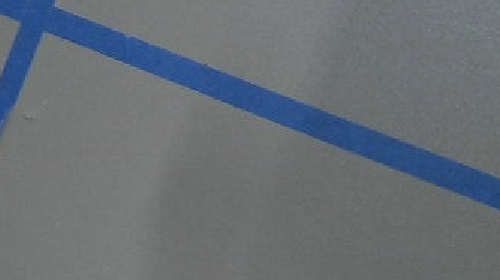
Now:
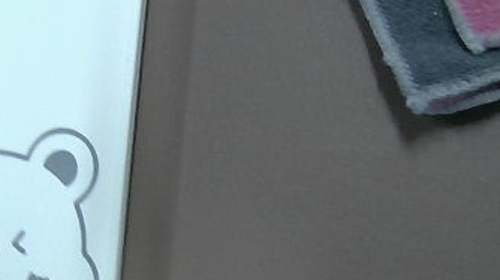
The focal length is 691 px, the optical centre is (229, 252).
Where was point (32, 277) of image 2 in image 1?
out of view
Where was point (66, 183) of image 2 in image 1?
out of view
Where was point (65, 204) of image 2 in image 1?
out of view
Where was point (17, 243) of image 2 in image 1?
out of view
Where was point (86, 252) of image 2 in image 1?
out of view
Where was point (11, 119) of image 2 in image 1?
out of view
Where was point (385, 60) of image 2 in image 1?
out of view
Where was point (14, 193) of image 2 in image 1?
out of view
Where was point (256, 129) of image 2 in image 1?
out of view
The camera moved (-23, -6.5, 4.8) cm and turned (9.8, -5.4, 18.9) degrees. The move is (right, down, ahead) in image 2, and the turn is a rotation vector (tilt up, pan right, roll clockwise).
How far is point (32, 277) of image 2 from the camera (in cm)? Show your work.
Match in image 1: out of view, so can't triangulate
Depth by eye ~ 30.8 cm
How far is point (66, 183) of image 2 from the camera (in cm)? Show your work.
Match in image 1: out of view, so can't triangulate
Depth by eye ~ 30.7 cm
